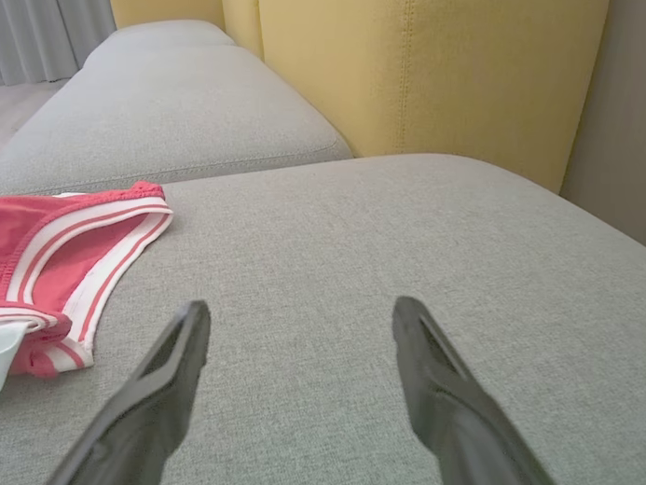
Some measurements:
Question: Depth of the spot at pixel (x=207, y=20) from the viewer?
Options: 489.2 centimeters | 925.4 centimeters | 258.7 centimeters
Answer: 258.7 centimeters

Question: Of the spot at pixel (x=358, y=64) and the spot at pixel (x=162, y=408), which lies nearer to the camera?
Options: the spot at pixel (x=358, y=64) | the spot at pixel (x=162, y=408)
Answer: the spot at pixel (x=162, y=408)

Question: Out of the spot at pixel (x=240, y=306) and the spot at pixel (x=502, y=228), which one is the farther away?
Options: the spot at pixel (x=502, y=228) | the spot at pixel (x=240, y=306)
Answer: the spot at pixel (x=502, y=228)

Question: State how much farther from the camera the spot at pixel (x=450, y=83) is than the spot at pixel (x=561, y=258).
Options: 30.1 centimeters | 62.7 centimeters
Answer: 30.1 centimeters

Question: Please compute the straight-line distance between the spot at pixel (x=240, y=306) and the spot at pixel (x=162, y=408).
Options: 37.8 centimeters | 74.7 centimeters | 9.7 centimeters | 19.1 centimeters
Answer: 19.1 centimeters

